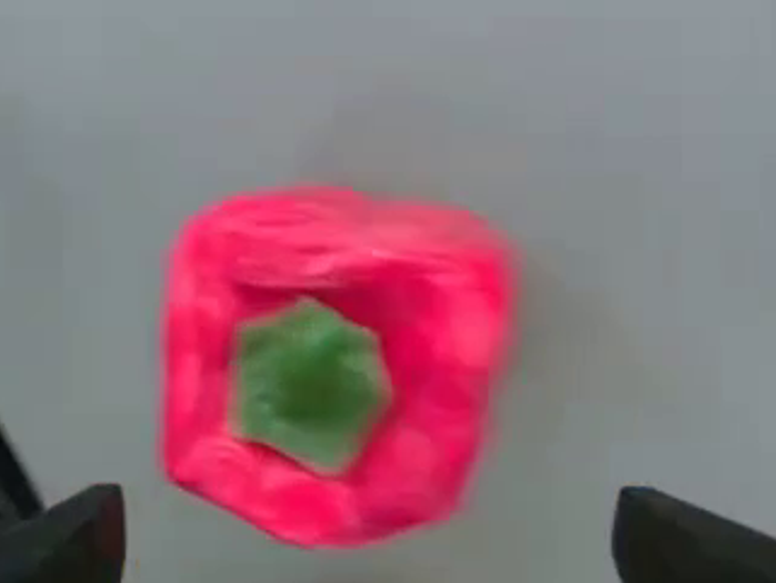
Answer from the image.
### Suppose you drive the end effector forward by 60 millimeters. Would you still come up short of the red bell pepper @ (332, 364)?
Nope

